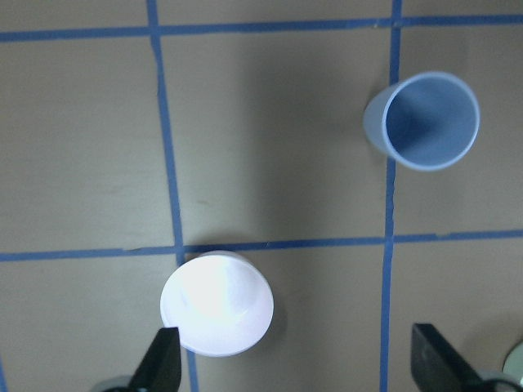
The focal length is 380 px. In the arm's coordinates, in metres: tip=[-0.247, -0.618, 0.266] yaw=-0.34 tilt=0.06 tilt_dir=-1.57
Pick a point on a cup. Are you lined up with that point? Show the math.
Cup: at (422, 122)
Where the gripper would land: (271, 208)
Offset right in the image ~ 0.150 m
Offset up in the image ~ 0.090 m
Image right, in the arm's axes = (cos(yaw), sin(yaw)) = (cos(-0.34), sin(-0.34)) = (0.943, -0.333)
Image up, in the arm's axes = (-sin(yaw), cos(yaw)) = (0.333, 0.943)
Move = offset right * image right + offset up * image up = 0.150 * (0.943, -0.333) + 0.090 * (0.333, 0.943) = (0.171, 0.035) m
New position = tip + move = (-0.247, -0.618) + (0.171, 0.035) = (-0.076, -0.583) m
Length of the move = sqrt(0.171**2 + 0.035**2) = 0.175 m
Lined up (within 0.02 m)? 0.175 >= 0.02, so no
